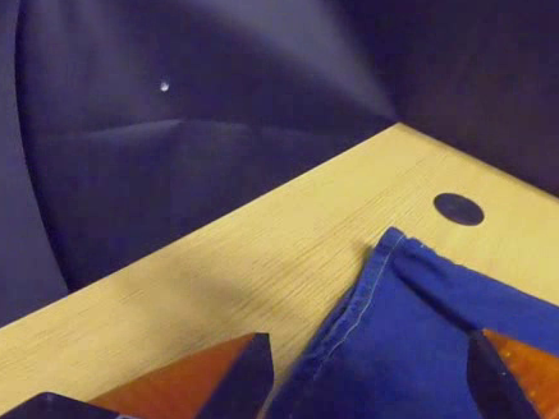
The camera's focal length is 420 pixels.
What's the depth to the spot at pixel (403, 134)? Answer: It's about 48.4 centimetres away.
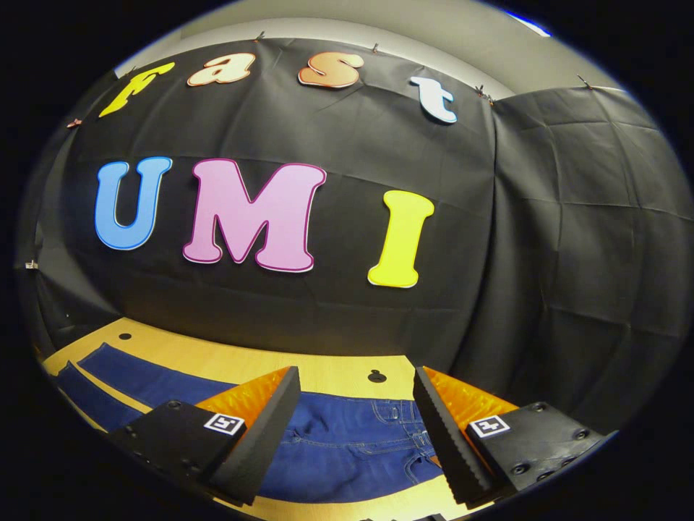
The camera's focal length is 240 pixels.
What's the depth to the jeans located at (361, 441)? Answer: It's about 30.1 centimetres away.
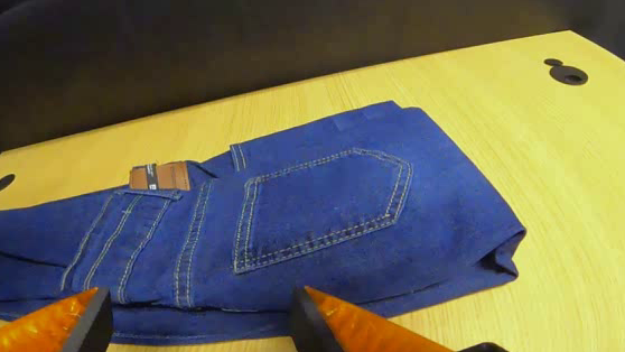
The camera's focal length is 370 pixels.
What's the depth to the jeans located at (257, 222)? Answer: It's about 25.0 centimetres away.
